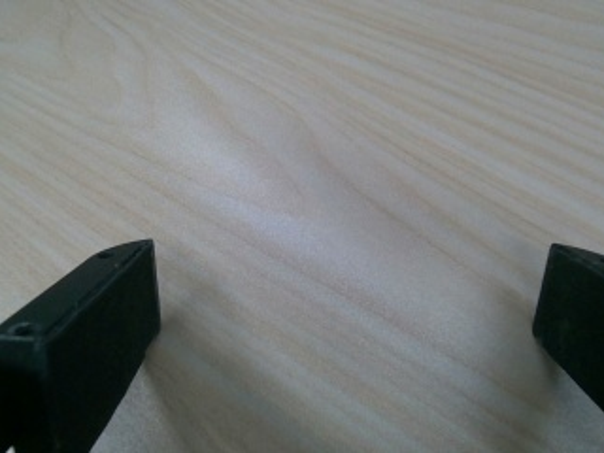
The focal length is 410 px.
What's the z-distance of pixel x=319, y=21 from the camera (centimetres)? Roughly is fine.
15 centimetres

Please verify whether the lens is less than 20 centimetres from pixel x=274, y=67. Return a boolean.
true

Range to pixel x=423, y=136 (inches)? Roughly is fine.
5 inches

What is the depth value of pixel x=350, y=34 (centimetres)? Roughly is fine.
15 centimetres

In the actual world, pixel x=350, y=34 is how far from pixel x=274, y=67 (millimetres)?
31 millimetres

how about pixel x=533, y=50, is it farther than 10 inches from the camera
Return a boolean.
false

